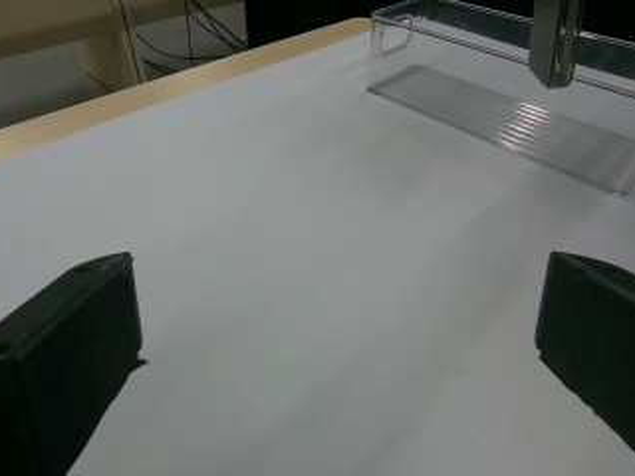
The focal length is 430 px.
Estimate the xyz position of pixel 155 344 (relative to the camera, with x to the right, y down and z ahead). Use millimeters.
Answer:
(-84, 55, 221)

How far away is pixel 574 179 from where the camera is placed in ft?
1.128

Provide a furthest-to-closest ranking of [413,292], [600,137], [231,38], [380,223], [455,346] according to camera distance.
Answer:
1. [231,38]
2. [600,137]
3. [380,223]
4. [413,292]
5. [455,346]

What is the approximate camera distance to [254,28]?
1532 mm

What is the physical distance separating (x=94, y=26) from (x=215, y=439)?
167.1 cm

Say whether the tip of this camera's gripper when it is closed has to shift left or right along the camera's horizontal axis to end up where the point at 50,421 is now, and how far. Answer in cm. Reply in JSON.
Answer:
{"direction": "left", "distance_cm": 4.6}

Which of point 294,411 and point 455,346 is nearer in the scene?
point 294,411

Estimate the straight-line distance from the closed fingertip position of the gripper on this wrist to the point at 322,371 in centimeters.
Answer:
11.8

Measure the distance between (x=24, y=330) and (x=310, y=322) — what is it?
18.3cm

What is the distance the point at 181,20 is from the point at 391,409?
2.222m

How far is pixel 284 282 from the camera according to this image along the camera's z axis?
0.256 metres

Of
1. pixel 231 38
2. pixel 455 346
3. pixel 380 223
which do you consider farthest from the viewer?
pixel 231 38

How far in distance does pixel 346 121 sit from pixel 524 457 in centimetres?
29.9

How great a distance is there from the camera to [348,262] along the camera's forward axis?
27.0 cm

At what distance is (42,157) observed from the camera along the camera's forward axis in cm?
34.0

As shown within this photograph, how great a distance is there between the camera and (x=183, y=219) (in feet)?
0.962

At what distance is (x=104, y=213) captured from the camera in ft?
0.965

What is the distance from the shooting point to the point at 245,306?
9.51 inches

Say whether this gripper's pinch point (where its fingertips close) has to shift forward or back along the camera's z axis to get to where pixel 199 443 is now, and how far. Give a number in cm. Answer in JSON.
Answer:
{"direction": "forward", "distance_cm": 7.3}

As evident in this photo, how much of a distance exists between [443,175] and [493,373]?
172mm

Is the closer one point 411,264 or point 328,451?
point 328,451

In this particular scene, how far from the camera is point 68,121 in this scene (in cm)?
42.1

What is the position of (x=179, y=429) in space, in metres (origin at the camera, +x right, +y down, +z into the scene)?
(-0.062, 0.086, 0.189)

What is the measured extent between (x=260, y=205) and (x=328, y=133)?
11.4 centimetres

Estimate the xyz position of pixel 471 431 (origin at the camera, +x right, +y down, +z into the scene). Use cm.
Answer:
(7.0, 8.8, 19.7)

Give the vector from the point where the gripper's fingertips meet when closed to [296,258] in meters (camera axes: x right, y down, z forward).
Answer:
(-0.020, 0.006, 0.158)
